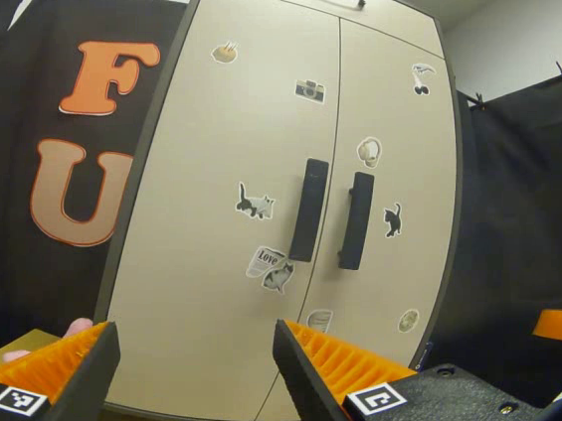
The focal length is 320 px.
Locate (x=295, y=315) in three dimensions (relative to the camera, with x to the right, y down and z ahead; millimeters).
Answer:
(26, 158, 406)

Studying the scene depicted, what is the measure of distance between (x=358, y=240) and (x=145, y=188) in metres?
0.278

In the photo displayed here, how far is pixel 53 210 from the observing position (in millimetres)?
708

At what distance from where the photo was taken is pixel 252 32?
42.3 cm

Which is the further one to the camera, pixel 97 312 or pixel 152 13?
pixel 152 13

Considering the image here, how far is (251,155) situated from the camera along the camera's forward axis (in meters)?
0.403

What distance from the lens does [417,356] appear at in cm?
44.9

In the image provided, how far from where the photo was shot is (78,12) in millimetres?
724

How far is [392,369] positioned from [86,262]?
2.876ft

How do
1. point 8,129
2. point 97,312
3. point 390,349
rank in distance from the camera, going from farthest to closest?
point 8,129 → point 390,349 → point 97,312

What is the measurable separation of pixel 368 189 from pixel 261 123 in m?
0.173

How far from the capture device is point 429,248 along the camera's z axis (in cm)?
46.6

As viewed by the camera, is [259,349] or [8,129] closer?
[259,349]

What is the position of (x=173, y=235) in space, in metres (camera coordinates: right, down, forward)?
(-0.128, 0.037, 0.369)

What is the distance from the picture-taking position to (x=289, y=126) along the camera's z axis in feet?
1.382

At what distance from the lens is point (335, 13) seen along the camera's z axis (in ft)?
1.554

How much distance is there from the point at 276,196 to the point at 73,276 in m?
0.705
